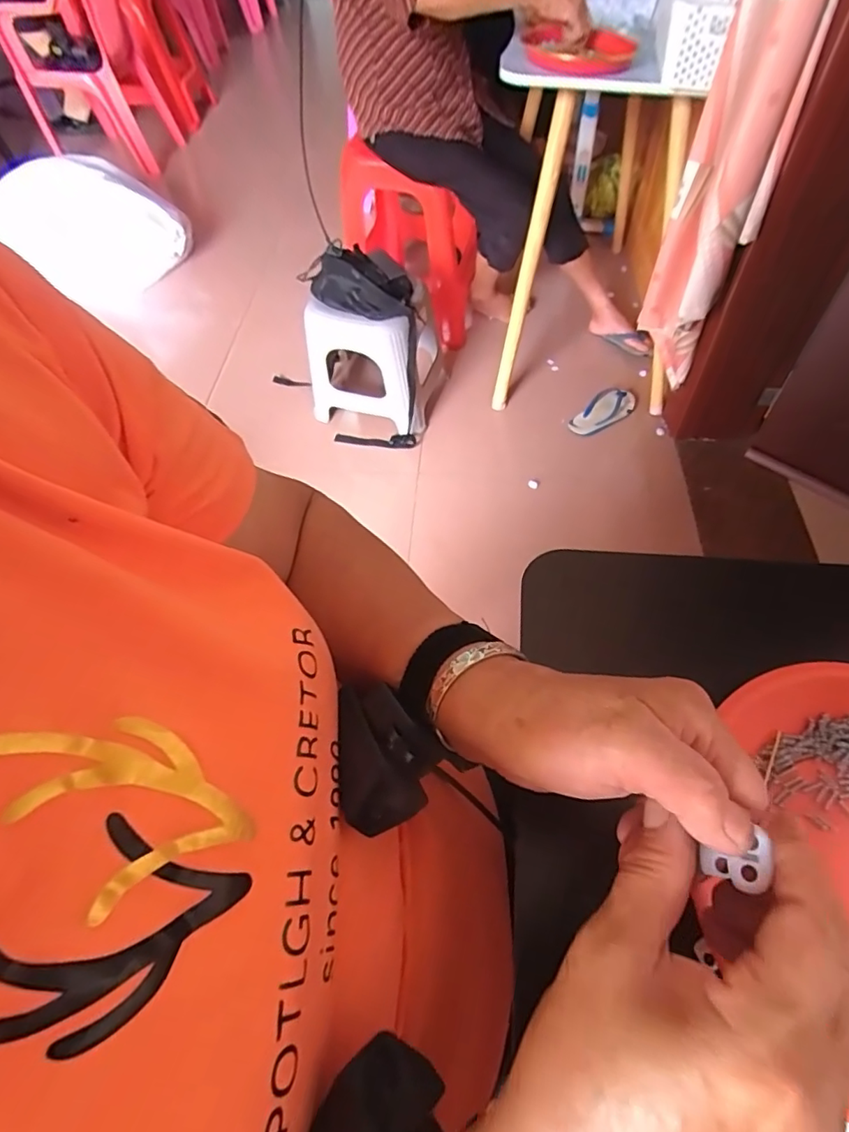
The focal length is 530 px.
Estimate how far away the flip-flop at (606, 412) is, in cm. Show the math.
Endpoints: (569, 429), (632, 393)
True size ≈ 21.5 cm
Size in pixels = √((632 - 569)² + (429 - 393)²) = 73 px
Depth = focal length × true size / size in pixels = 530 × 21.5 / 73 = 156.1 cm
